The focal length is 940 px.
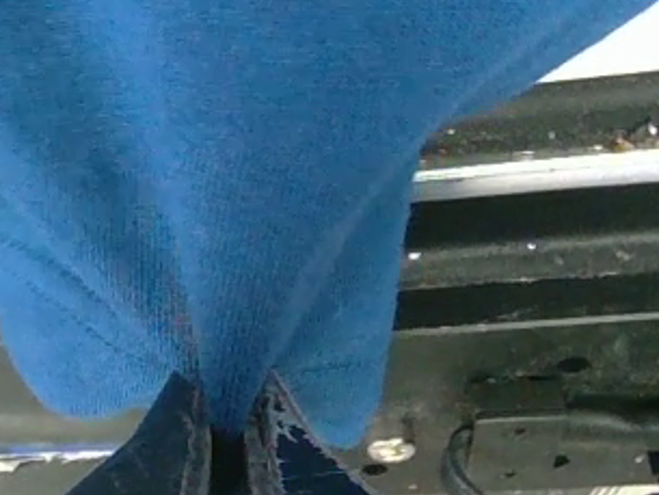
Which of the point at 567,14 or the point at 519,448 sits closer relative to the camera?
the point at 567,14

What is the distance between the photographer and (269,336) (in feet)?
0.448

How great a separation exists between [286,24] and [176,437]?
0.174 ft

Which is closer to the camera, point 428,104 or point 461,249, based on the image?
point 428,104

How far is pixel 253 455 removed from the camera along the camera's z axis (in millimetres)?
103

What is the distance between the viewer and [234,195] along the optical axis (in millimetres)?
127

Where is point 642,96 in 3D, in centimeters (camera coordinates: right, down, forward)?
(5.0, -2.4, 15.5)

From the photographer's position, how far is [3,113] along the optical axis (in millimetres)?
124

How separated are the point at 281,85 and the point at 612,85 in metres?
0.060

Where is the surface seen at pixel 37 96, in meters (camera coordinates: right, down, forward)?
(-0.040, -0.020, 0.123)

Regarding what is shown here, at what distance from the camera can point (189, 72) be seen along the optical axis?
12.0 cm

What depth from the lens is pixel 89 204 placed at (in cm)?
13.2

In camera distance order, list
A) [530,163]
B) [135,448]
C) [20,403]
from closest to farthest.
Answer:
[135,448] < [530,163] < [20,403]

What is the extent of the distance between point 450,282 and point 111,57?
84mm

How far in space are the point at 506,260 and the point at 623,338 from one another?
0.031m

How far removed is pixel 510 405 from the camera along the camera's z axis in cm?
20.8

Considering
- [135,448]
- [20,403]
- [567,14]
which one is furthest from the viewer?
[20,403]

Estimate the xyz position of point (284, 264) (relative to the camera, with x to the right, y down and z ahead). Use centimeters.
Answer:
(-0.7, 0.2, 13.4)

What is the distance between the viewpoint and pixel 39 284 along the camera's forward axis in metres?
0.156

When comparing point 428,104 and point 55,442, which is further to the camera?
point 55,442

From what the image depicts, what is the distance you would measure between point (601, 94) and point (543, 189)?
0.024 metres

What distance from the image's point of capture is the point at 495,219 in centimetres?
17.4
